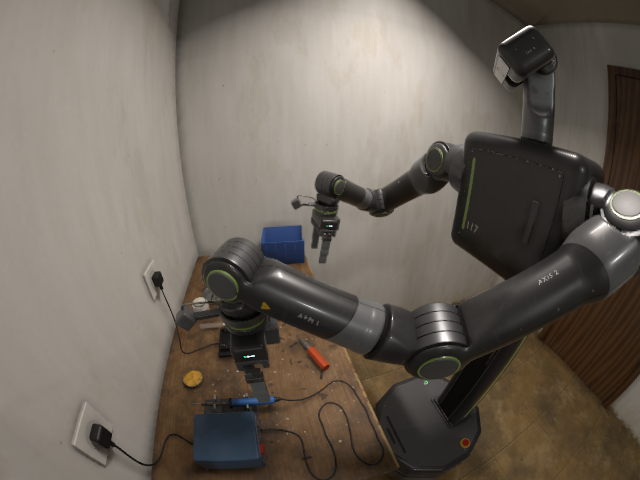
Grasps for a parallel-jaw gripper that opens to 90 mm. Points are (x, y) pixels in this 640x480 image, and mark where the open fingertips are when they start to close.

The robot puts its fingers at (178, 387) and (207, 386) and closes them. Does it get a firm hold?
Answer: No

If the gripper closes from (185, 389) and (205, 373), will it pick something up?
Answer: Yes

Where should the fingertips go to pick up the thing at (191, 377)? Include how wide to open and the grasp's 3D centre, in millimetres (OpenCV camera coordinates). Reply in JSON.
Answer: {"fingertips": [[181, 385], [205, 371]], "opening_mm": 78, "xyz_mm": [-328, 360, 521]}

